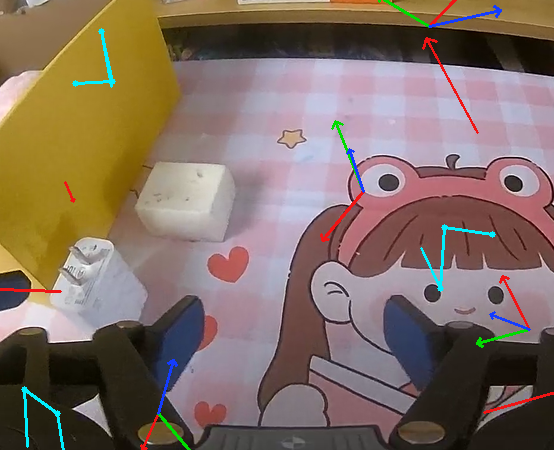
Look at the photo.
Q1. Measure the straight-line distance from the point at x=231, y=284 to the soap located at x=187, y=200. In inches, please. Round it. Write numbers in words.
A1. Two inches.

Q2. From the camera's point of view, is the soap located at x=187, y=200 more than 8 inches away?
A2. Yes.

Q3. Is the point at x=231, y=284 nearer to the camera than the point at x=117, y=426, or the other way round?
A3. The point at x=117, y=426.

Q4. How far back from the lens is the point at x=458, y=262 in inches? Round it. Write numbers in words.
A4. Nine inches.

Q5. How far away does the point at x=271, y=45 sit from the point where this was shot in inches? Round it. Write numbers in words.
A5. Eighteen inches.

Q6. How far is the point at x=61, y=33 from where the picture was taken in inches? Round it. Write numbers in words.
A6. Thirteen inches.

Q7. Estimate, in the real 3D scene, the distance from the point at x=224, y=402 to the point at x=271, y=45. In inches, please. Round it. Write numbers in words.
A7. Fifteen inches.

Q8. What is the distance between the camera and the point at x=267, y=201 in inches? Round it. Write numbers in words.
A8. Eleven inches.

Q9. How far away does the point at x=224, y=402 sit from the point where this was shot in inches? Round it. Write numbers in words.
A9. Eight inches.

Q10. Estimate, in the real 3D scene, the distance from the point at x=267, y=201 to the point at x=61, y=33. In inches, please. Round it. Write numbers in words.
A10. Nine inches.

